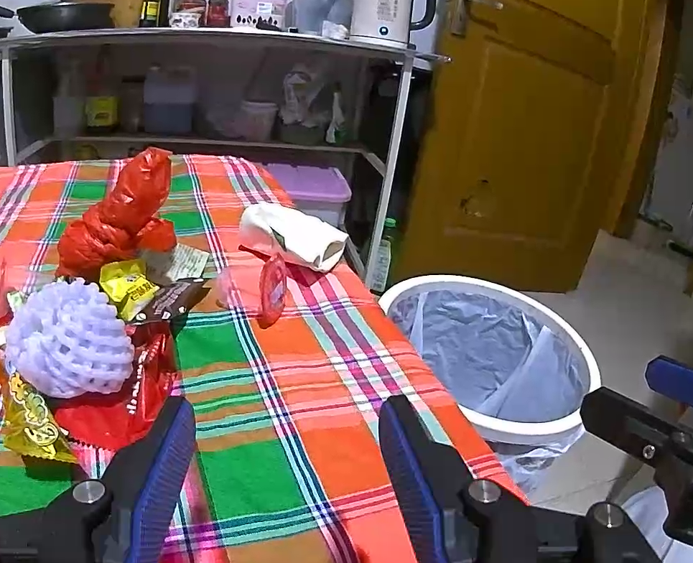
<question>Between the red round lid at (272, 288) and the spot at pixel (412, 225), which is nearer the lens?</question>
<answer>The red round lid at (272, 288) is in front.</answer>
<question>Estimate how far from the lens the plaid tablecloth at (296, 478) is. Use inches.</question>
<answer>Around 7.7 inches.</answer>
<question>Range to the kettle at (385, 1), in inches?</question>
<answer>I'd say 34.7 inches.</answer>
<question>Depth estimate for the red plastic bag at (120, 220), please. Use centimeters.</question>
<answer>The red plastic bag at (120, 220) sits about 25.9 centimeters away.</answer>
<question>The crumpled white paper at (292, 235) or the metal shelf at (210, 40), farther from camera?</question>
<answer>The metal shelf is the more distant one.</answer>
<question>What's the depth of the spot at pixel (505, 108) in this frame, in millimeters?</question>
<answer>I'd say 1200 millimeters.</answer>
